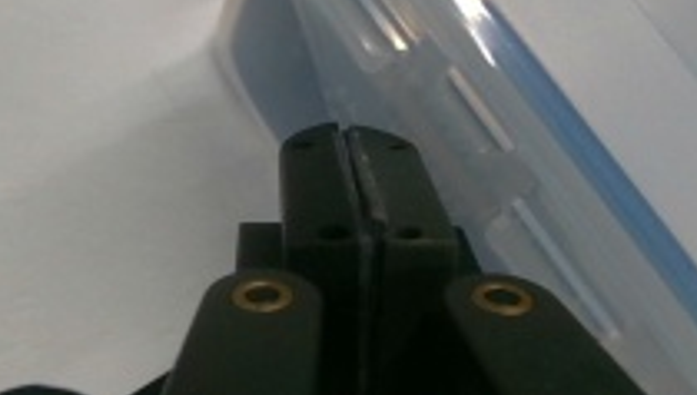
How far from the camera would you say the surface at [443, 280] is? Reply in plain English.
Approximately 8.4 centimeters.
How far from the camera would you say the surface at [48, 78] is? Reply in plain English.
Approximately 13.7 centimeters.
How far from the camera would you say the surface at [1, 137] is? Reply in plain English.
Approximately 12.8 centimeters.
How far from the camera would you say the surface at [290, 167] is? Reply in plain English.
Approximately 10.0 centimeters.
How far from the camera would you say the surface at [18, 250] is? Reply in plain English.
Approximately 12.2 centimeters.
